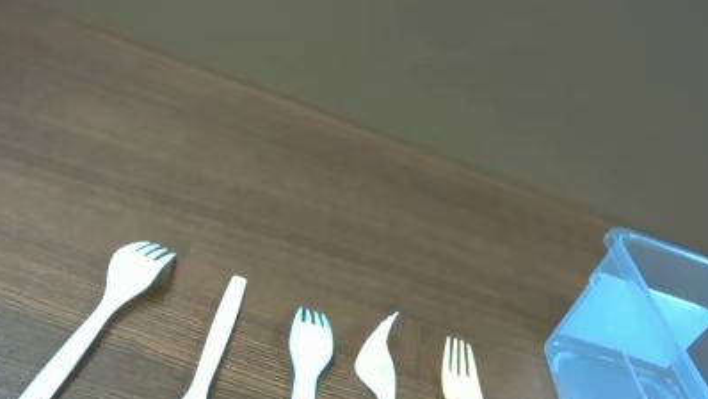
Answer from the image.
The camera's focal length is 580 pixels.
Can you see whether the point at (146, 243) or the point at (96, 387) is farther from the camera?
A. the point at (146, 243)
B. the point at (96, 387)
Answer:
A.
Along the viewing direction, how far away is the point at (153, 198)?
A. 15.7 in
B. 4.2 in
C. 8.1 in
Answer:
A.
Is the point at (114, 332) nearer than 8 in to the camera or not?
A. Yes
B. No
Answer:
B.
Camera distance of the point at (281, 127)?
A. 22.1 in
B. 33.6 in
C. 14.6 in
D. 9.6 in
Answer:
A.
Estimate the distance that separates the point at (96, 387) and the point at (427, 241).
A. 11.6 in
B. 2.6 in
C. 5.5 in
Answer:
A.
